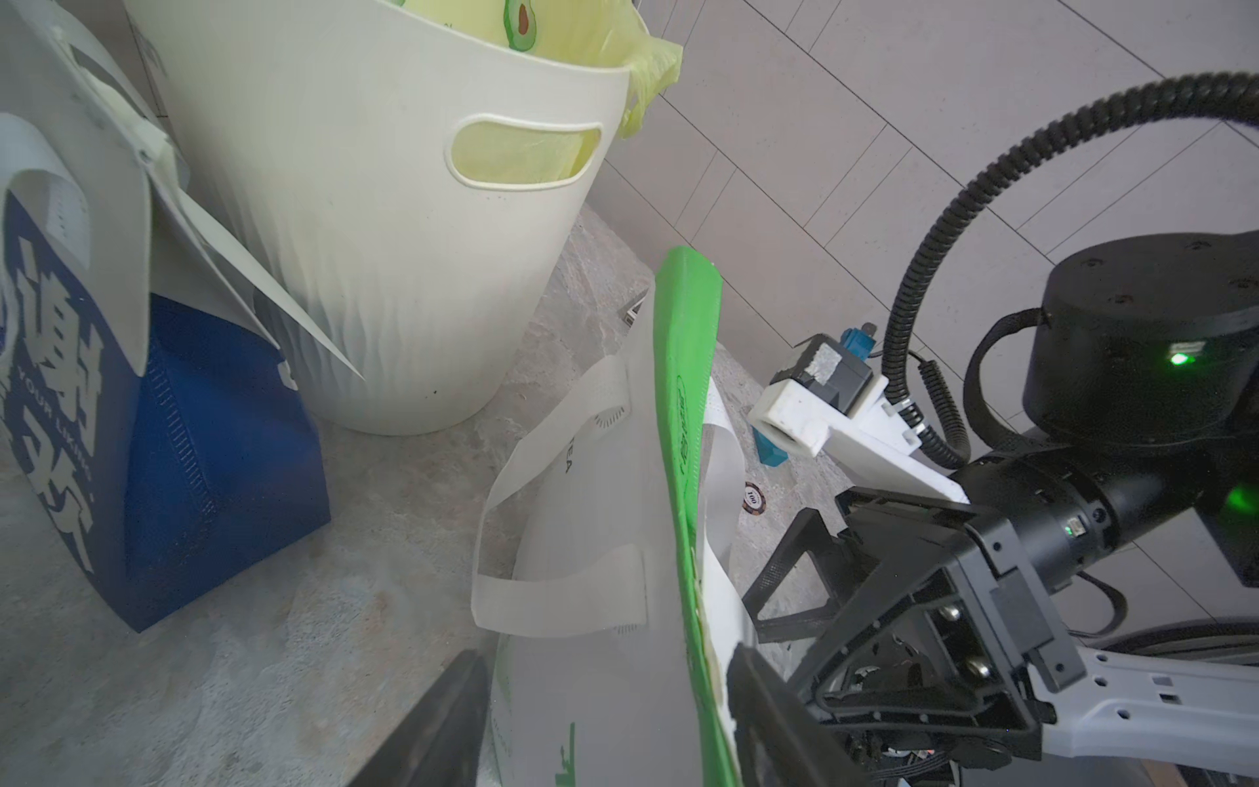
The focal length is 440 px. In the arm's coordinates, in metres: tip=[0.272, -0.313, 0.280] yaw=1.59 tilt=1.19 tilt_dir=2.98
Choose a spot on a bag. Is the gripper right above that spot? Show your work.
Bag: pixel (618, 616)
Going straight down, the gripper lands at: (447, 750)
Offset right in the picture ≈ 0.024 m
Offset up in the picture ≈ 0.025 m
Picture right, in the arm's axes = (cos(yaw), sin(yaw)) = (cos(1.59), sin(1.59)) = (-0.019, 1.000)
Picture up, in the arm's axes = (-sin(yaw), cos(yaw)) = (-1.000, -0.019)
Move = offset right * picture right + offset up * picture up = 0.024 * (-0.019, 1.000) + 0.025 * (-1.000, -0.019) = (-0.025, 0.024) m
Target = tip + move = (0.272, -0.313) + (-0.025, 0.024) = (0.247, -0.289) m
Length of the move = sqrt((-0.025)^2 + 0.024^2) = 0.035 m
Lined up (within 0.02 m)? 0.035 >= 0.02, so no
